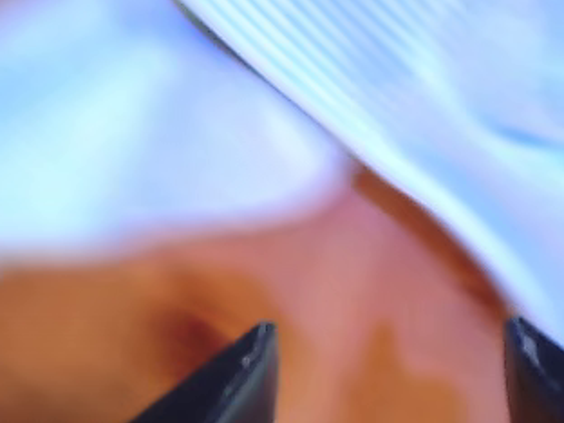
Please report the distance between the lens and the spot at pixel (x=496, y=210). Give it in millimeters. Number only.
218
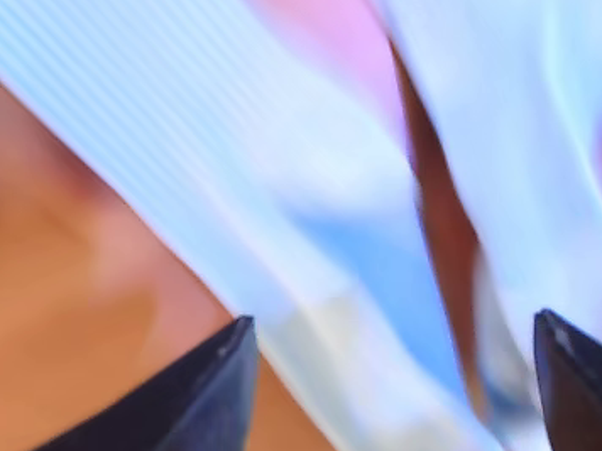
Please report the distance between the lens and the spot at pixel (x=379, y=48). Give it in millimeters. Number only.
205
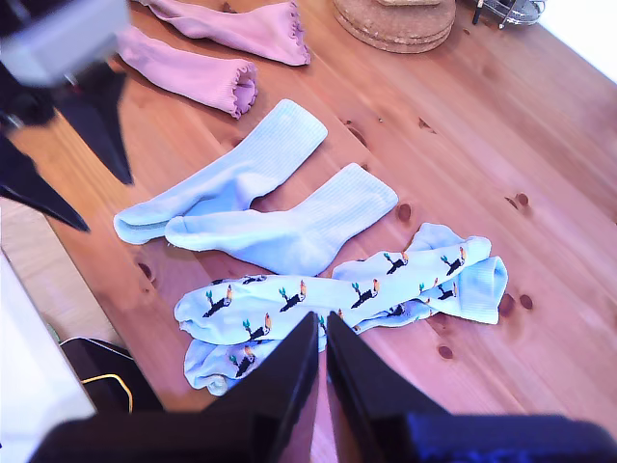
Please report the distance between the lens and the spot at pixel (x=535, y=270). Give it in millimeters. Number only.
461
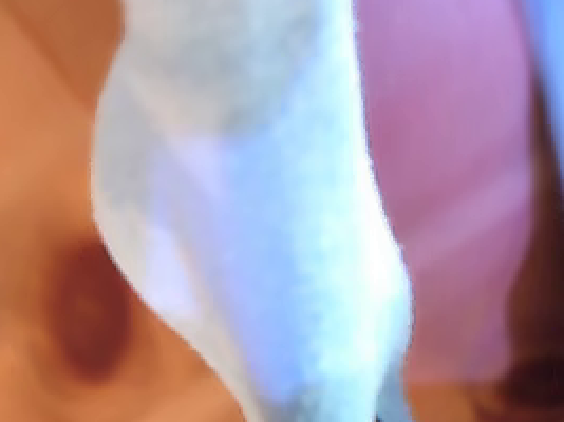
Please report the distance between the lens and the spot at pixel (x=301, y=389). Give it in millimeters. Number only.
103
